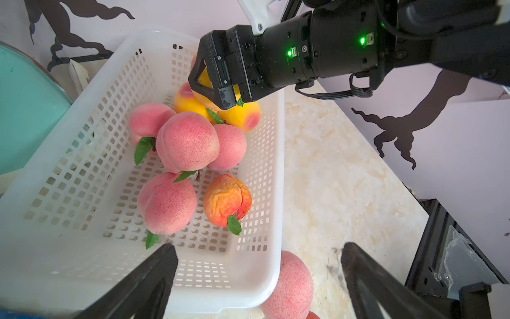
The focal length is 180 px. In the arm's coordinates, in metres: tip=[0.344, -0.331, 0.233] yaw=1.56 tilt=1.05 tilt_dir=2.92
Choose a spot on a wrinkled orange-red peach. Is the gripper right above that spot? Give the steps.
Wrinkled orange-red peach: at (227, 198)
Spot straight below the gripper: (210, 263)
Gap right in the picture ≈ 0.008 m
Gap up in the picture ≈ 0.072 m
Picture right, in the arm's axes = (cos(yaw), sin(yaw)) = (cos(1.56), sin(1.56)) = (0.011, 1.000)
Picture up, in the arm's axes = (-sin(yaw), cos(yaw)) = (-1.000, 0.011)
Move = gap right × picture right + gap up × picture up = 0.008 × (0.011, 1.000) + 0.072 × (-1.000, 0.011) = (-0.072, 0.009) m
New position = tip + move = (0.344, -0.331) + (-0.072, 0.009) = (0.272, -0.322) m
Length of the move = √((-0.072)² + 0.009²) = 0.073 m
Lined up (within 0.02 m)? 0.073 ≥ 0.02, so no
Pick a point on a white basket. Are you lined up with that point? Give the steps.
White basket: at (73, 230)
Spot straight below the gripper: (210, 263)
Gap right in the picture ≈ -0.159 m
Gap up in the picture ≈ 0.029 m
Picture right, in the arm's axes = (cos(yaw), sin(yaw)) = (cos(1.56), sin(1.56)) = (0.011, 1.000)
Picture up, in the arm's axes = (-sin(yaw), cos(yaw)) = (-1.000, 0.011)
Move = gap right × picture right + gap up × picture up = -0.159 × (0.011, 1.000) + 0.029 × (-1.000, 0.011) = (-0.031, -0.159) m
New position = tip + move = (0.344, -0.331) + (-0.031, -0.159) = (0.313, -0.490) m
Length of the move = √((-0.031)² + (-0.159)²) = 0.162 m
Lined up (within 0.02 m)? 0.162 ≥ 0.02, so no
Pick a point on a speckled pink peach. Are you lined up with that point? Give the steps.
Speckled pink peach: at (167, 200)
Spot straight below the gripper: (210, 263)
Gap right in the picture ≈ -0.066 m
Gap up in the picture ≈ 0.059 m
Picture right, in the arm's axes = (cos(yaw), sin(yaw)) = (cos(1.56), sin(1.56)) = (0.011, 1.000)
Picture up, in the arm's axes = (-sin(yaw), cos(yaw)) = (-1.000, 0.011)
Move = gap right × picture right + gap up × picture up = -0.066 × (0.011, 1.000) + 0.059 × (-1.000, 0.011) = (-0.060, -0.065) m
New position = tip + move = (0.344, -0.331) + (-0.060, -0.065) = (0.284, -0.396) m
Length of the move = √((-0.060)² + (-0.065)²) = 0.088 m
Lined up (within 0.02 m)? 0.088 ≥ 0.02, so no
